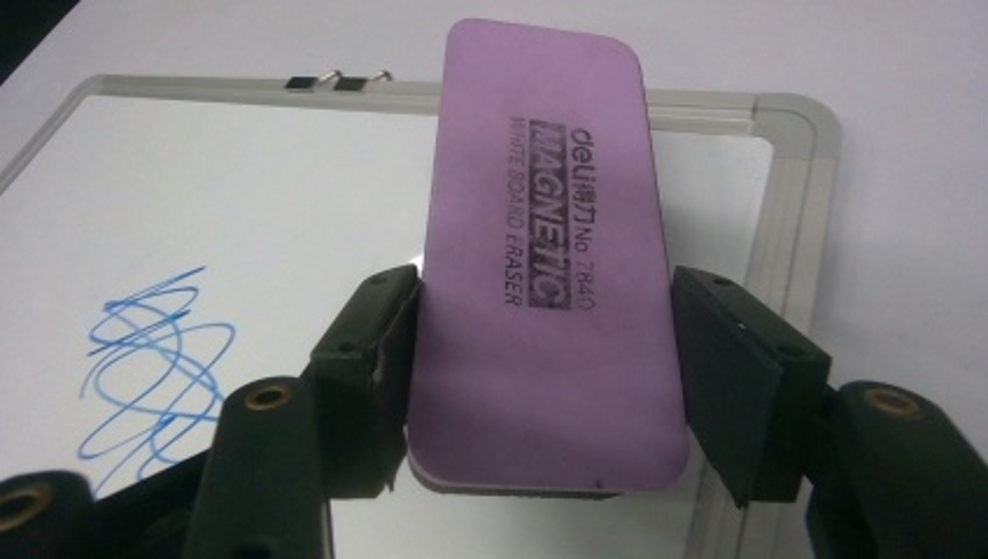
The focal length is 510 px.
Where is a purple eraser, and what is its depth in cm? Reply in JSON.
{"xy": [546, 401], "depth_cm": 8.7}
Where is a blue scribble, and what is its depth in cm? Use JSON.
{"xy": [150, 378], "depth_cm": 20.0}
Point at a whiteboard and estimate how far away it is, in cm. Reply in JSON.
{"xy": [203, 217], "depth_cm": 23.6}
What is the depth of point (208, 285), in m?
0.214
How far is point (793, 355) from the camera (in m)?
0.069
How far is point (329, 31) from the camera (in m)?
0.296
